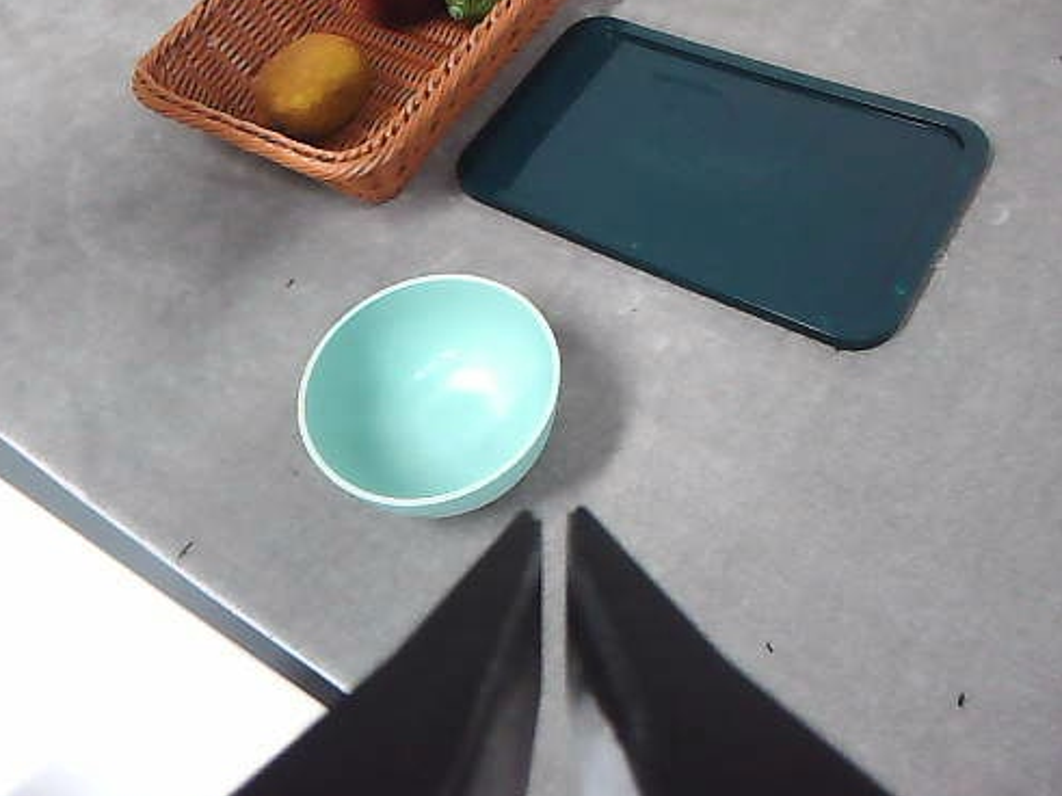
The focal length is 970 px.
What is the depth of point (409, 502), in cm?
40.0
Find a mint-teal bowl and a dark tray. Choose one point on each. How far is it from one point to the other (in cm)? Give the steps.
Mint-teal bowl: at (433, 381), depth: about 48.7 cm
Dark tray: at (799, 197), depth: about 53.3 cm
Difference across the image: about 21.7 cm
Depth difference = 53.3 - 48.7 = 4.6 cm
Straight-line distance = sqrt(difference across the image^2 + depth difference^2) = sqrt(21.7^2 + 4.6^2) = 22.2 cm
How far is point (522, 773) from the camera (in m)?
0.105
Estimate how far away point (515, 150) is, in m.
0.583
